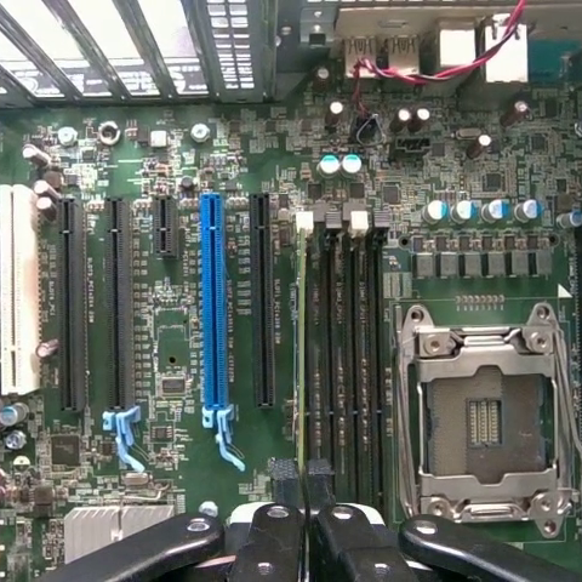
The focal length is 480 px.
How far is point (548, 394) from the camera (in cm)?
20.8
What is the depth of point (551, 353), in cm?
20.5
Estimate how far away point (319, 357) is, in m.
0.207
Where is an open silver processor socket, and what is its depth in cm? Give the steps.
Pixel: (484, 418)
Endpoints: (491, 327), (493, 522)
Span in pixels = sqrt((493 - 491)^2 + (522 - 327)^2) = 195 px
Physical span ≈ 8.4 cm
Depth = focal length * physical span / span in pixels = 480 * 8.4 / 195 = 20.7 cm
